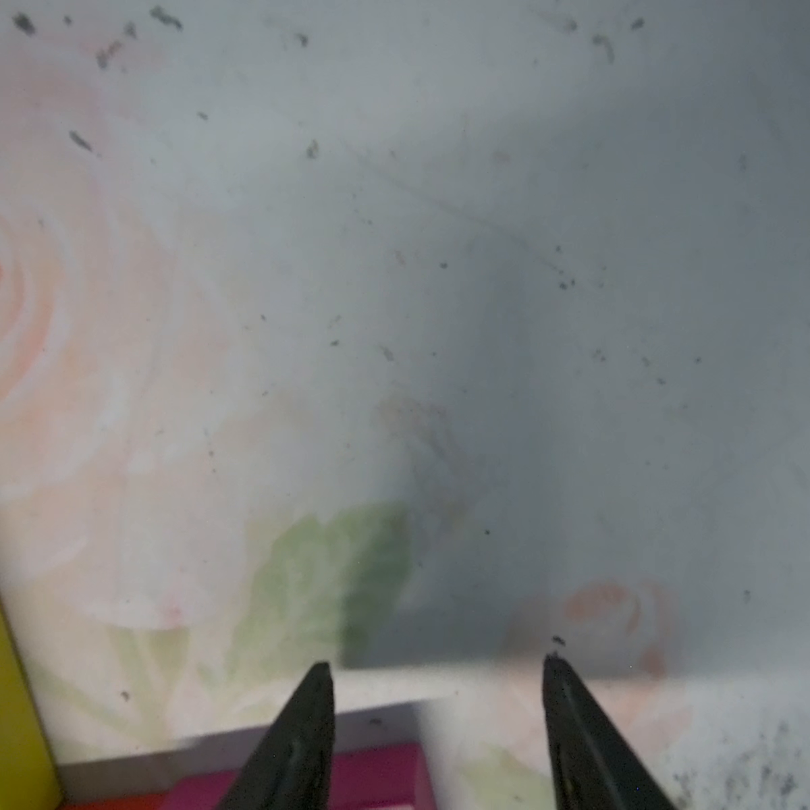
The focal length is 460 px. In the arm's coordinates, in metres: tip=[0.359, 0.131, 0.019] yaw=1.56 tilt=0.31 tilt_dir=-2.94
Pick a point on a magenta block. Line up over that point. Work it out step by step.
Magenta block: at (384, 777)
Spot straight below the gripper: (427, 653)
Offset right in the image ≈ -0.008 m
Offset up in the image ≈ -0.022 m
Image right, in the arm's axes = (cos(yaw), sin(yaw)) = (cos(1.56), sin(1.56)) = (0.011, 1.000)
Image up, in the arm's axes = (-sin(yaw), cos(yaw)) = (-1.000, 0.011)
Move = offset right * image right + offset up * image up = -0.008 * (0.011, 1.000) + (-0.022) * (-1.000, 0.011) = (0.022, -0.008) m
Goal = tip + move = (0.359, 0.131) + (0.022, -0.008) = (0.381, 0.123) m
Length of the move = sqrt(0.022^2 + (-0.008)^2) = 0.023 m
Lined up before moving (within 0.02 m)? 0.023 >= 0.02, so no
